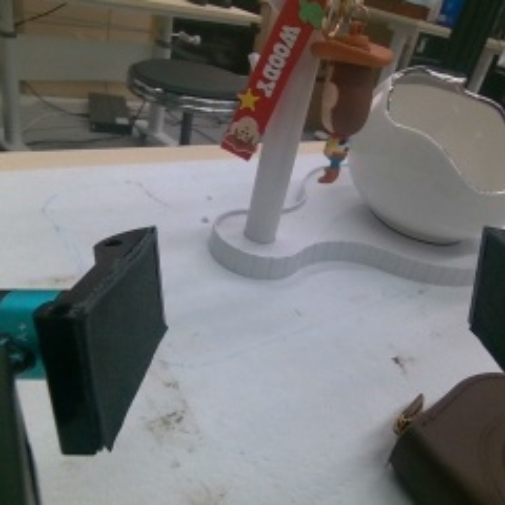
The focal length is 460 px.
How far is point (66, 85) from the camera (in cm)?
206.2
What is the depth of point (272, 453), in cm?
17.6
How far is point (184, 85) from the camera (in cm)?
109.2
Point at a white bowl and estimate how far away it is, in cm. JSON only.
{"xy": [442, 163], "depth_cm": 27.4}
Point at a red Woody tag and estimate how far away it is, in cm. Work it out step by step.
Position in the image: (257, 93)
Edges: (257, 66), (287, 81)
Size in pixels = √((287 − 257)² + (81 − 66)²) = 34 px
True size ≈ 1.5 cm
Depth = focal length × true size / size in pixels = 460 × 1.5 / 34 = 20.3 cm
